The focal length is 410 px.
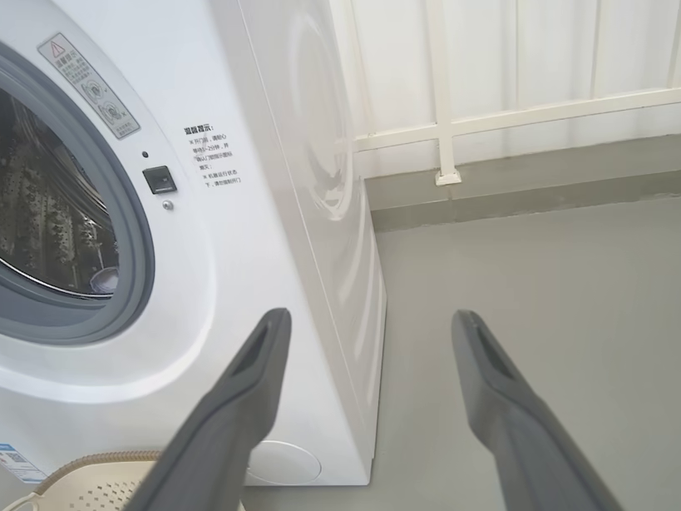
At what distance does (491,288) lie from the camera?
2.596 ft

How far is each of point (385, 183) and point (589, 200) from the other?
20.71 inches

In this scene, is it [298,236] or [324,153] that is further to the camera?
[324,153]

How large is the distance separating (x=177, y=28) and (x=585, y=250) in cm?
83.2

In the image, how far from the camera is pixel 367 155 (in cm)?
116.0

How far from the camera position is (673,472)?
1.449 ft

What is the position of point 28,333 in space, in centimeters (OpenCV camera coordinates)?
(-34.5, 8.6, 46.2)

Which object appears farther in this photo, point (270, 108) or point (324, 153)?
point (324, 153)

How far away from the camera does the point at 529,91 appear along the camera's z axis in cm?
99.5

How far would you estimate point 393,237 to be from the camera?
103.7cm

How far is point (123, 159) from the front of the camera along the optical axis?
0.329m

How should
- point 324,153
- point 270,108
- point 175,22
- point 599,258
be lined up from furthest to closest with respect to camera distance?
point 599,258
point 324,153
point 270,108
point 175,22

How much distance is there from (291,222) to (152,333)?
0.695 feet

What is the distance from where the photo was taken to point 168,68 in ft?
0.881

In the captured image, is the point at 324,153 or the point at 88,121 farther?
the point at 324,153

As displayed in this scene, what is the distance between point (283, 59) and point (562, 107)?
0.858m

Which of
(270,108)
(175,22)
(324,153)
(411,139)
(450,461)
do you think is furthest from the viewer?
(411,139)

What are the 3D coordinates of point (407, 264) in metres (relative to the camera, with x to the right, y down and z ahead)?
(0.152, 0.019, 0.929)

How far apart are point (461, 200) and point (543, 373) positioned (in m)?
0.524

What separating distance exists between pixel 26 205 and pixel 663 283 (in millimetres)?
966

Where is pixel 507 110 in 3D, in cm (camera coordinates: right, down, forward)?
(42.5, -37.1, 102.5)

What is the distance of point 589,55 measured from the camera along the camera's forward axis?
928 millimetres

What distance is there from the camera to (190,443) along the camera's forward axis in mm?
66
